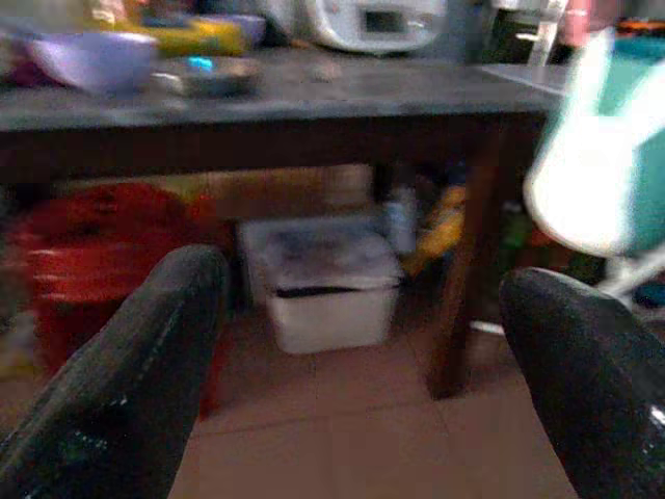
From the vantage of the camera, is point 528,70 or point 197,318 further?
point 528,70

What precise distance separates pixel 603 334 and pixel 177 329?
7.1 centimetres

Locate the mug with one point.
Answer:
(603,156)

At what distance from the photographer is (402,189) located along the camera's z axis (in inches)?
44.07

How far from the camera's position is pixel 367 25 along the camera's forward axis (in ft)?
2.82

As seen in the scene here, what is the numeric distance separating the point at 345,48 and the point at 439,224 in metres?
0.48

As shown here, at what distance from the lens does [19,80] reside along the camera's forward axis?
0.56 metres

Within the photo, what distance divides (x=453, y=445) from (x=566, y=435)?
0.93 metres

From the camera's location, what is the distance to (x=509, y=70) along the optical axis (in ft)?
2.80

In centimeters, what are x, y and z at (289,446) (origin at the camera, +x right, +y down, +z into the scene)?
(-9.9, 41.3, 87.8)

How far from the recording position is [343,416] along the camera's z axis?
3.094 ft

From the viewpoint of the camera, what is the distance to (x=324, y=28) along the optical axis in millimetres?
864

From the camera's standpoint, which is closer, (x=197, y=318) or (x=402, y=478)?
(x=197, y=318)

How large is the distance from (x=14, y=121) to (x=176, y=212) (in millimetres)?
419

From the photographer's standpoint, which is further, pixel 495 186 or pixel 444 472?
pixel 444 472

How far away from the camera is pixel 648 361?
0.06m

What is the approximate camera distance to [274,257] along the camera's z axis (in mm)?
1026

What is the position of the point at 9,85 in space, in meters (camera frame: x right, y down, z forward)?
(-0.436, -0.218, 0.555)
